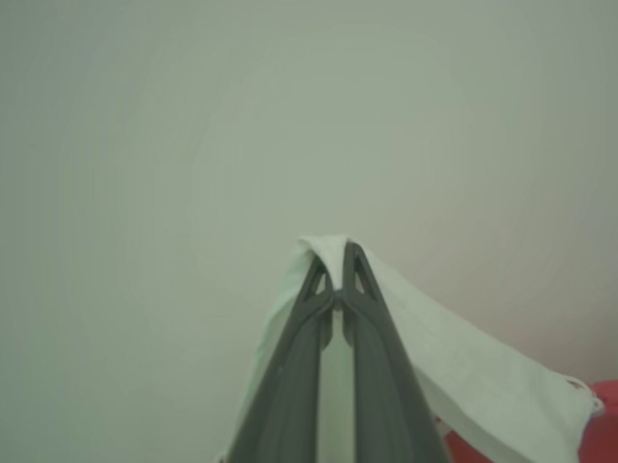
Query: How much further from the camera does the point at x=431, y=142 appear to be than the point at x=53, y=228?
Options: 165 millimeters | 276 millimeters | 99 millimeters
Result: 99 millimeters
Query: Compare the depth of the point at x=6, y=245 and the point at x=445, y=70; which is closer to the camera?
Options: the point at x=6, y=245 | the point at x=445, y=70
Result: the point at x=6, y=245
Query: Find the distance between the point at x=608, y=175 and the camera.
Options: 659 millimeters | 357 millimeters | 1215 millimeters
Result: 357 millimeters
